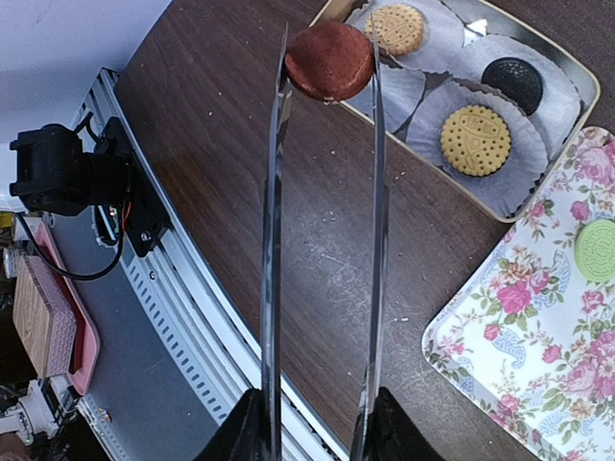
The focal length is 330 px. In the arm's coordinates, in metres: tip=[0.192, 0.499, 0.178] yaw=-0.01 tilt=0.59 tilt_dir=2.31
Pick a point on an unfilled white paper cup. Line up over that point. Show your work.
Unfilled white paper cup: at (396, 88)
Spot straight below the gripper: (405, 300)
Offset right in the picture: about 0.002 m
Offset up in the picture: about 0.158 m
Picture right, in the arm's axes = (cos(yaw), sin(yaw)) = (cos(-0.01), sin(-0.01)) = (1.000, -0.010)
Picture up, in the arm's axes = (-sin(yaw), cos(yaw)) = (0.010, 1.000)
Move = offset right * picture right + offset up * picture up = 0.002 * (1.000, -0.010) + 0.158 * (0.010, 1.000) = (0.004, 0.158) m
Goal = tip + move = (0.192, 0.499) + (0.004, 0.158) = (0.196, 0.657) m
Length of the move = sqrt(0.004^2 + 0.158^2) = 0.158 m
Lined up before the move (within 0.02 m)? 0.158 >= 0.02, so no
